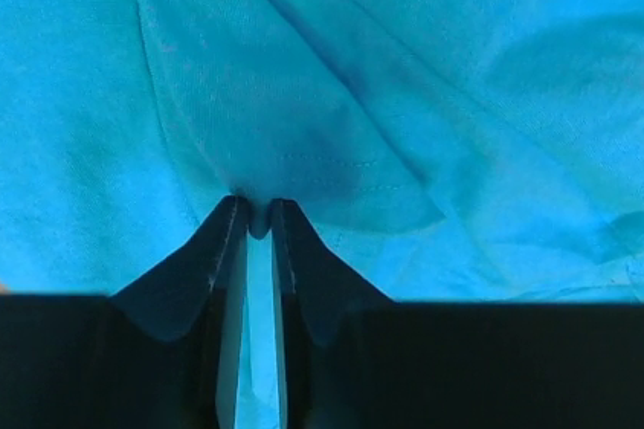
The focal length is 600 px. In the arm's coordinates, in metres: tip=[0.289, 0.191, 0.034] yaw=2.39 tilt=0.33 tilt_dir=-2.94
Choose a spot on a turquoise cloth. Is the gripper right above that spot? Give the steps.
Turquoise cloth: at (89, 3)
Going straight down, the gripper lands at: (255, 208)
Error right in the picture: about -0.033 m
Error up in the picture: about 0.050 m
Picture right, in the arm's axes = (cos(yaw), sin(yaw)) = (cos(2.39), sin(2.39)) = (-0.731, 0.683)
Picture up, in the arm's axes = (-sin(yaw), cos(yaw)) = (-0.683, -0.731)
Move = error right * picture right + error up * picture up = -0.033 * (-0.731, 0.683) + 0.050 * (-0.683, -0.731) = (-0.010, -0.059) m
Target = tip + move = (0.289, 0.191) + (-0.010, -0.059) = (0.279, 0.132) m
Distance to move = sqrt((-0.010)^2 + (-0.059)^2) = 0.060 m
Lined up (within 0.02 m)? 0.060 >= 0.02, so no
